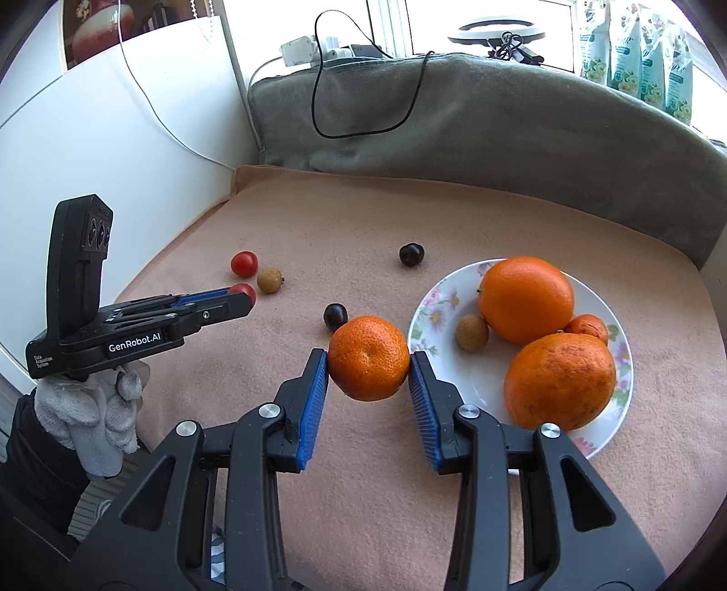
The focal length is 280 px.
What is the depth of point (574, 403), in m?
0.100
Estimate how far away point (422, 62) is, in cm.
26.5
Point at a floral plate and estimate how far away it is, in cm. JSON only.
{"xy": [427, 314], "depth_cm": 20.5}
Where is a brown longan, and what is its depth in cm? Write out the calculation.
Position in the image: (473, 333)
Edges: (472, 313), (472, 353)
Span in the image = 353 - 313 = 40 px
Actual span: about 2.9 cm
Depth = focal length * actual span / span in the image = 280 * 2.9 / 40 = 20.3 cm
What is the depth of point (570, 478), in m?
0.046
